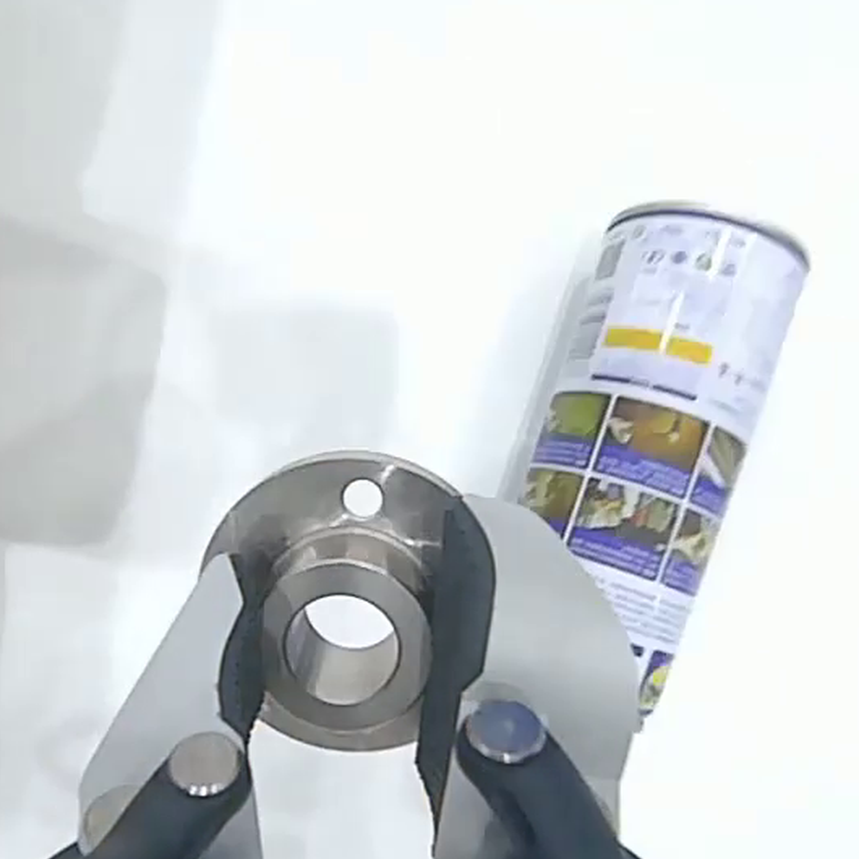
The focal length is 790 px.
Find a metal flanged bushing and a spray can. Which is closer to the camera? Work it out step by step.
Metal flanged bushing: pixel (347, 525), depth ~ 12.7 cm
Spray can: pixel (663, 378), depth ~ 23.7 cm
Compare the depths: 12.7 < 23.7
Closer: metal flanged bushing
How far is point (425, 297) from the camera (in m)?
0.296
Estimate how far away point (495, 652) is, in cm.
9.1
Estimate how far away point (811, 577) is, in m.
0.304
